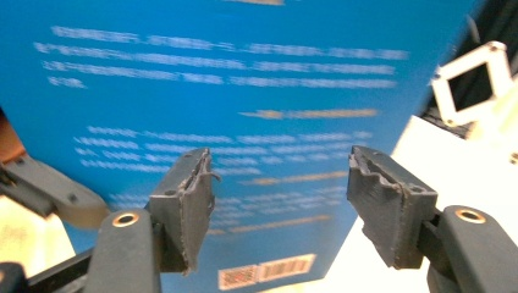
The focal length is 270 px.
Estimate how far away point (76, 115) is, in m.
0.10
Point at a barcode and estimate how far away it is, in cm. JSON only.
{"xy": [282, 267], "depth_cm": 19.1}
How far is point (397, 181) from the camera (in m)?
0.07
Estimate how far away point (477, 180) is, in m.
0.34
